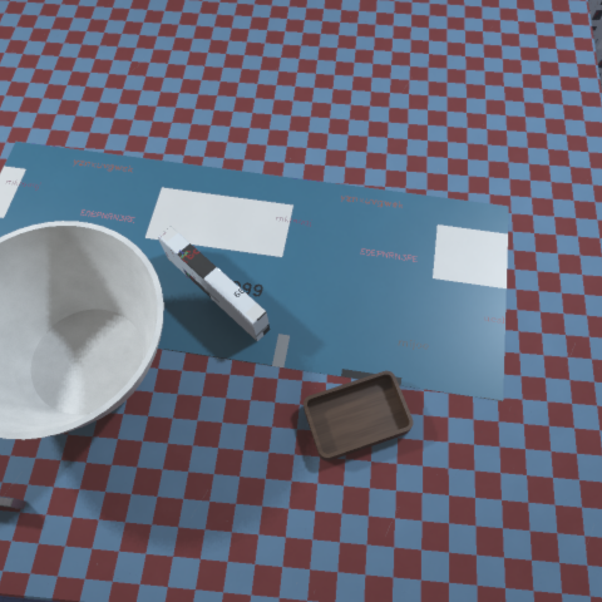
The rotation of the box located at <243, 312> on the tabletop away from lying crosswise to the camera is 44 degrees.
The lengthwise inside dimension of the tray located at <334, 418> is 8.6 cm.
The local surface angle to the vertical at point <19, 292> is 23 degrees.
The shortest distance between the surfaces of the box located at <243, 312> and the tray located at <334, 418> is 8.1 cm.
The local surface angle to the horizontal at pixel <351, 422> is 0 degrees.
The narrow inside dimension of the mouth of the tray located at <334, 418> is 5.4 cm.
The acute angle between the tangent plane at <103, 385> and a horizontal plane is 0 degrees.
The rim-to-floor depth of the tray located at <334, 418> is 1.4 cm.
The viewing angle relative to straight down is 25 degrees.
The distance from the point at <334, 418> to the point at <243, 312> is 13.3 cm.
